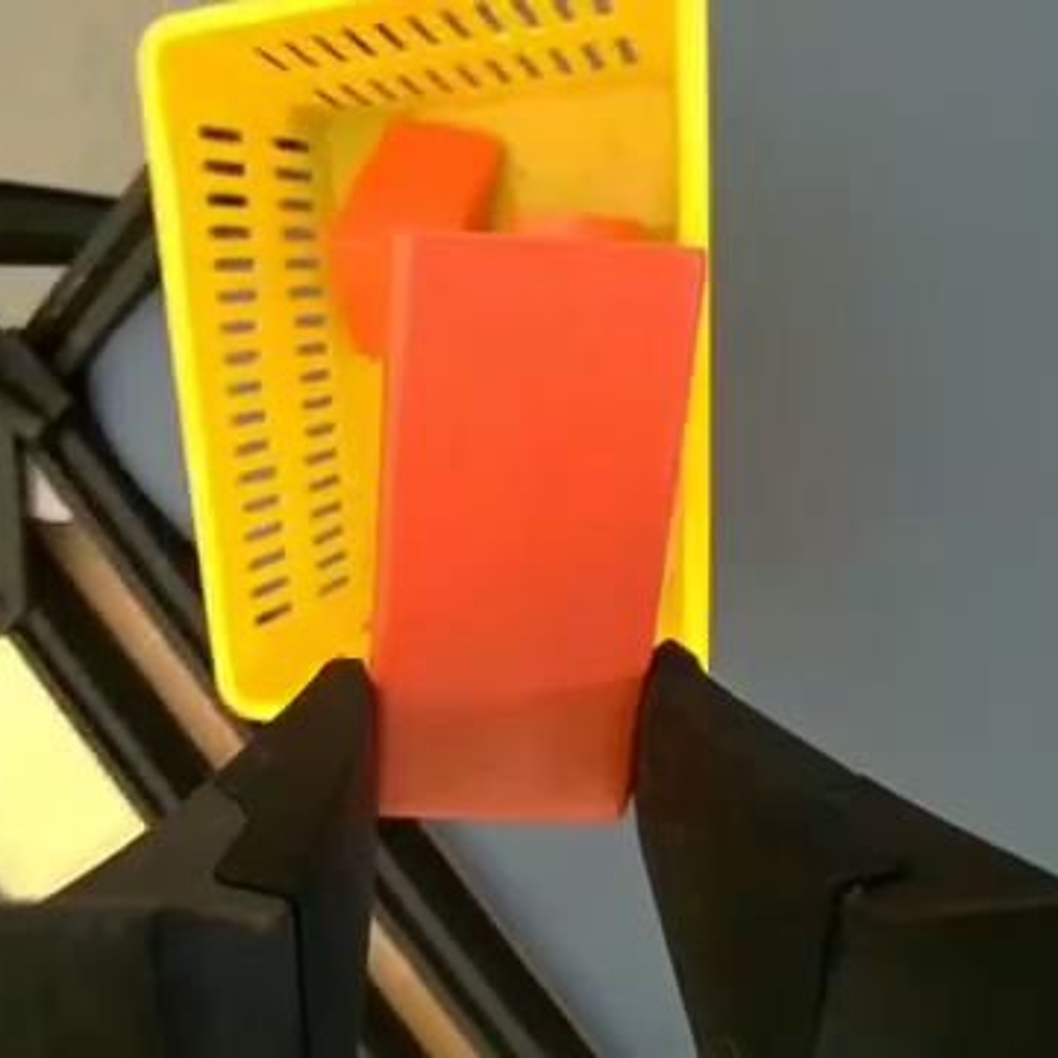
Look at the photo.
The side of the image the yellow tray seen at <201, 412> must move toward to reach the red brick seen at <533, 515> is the right.
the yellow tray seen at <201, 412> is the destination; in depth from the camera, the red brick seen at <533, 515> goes farther
